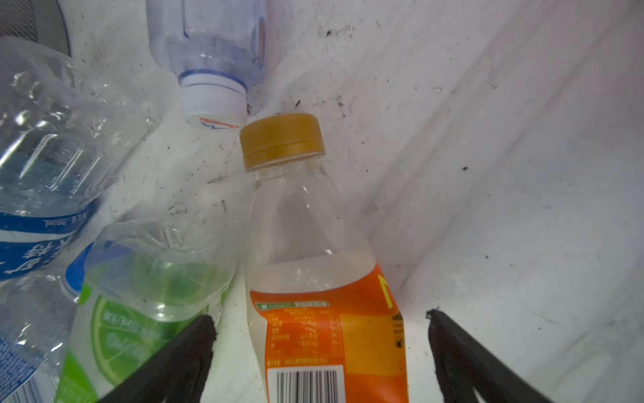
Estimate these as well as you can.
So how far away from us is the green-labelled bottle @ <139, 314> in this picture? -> 9.9 cm from the camera.
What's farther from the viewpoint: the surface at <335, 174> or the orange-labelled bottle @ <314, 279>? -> My answer is the surface at <335, 174>.
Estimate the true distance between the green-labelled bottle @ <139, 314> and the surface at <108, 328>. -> Roughly 1.5 cm in a straight line.
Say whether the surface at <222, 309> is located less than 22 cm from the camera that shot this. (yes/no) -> Yes.
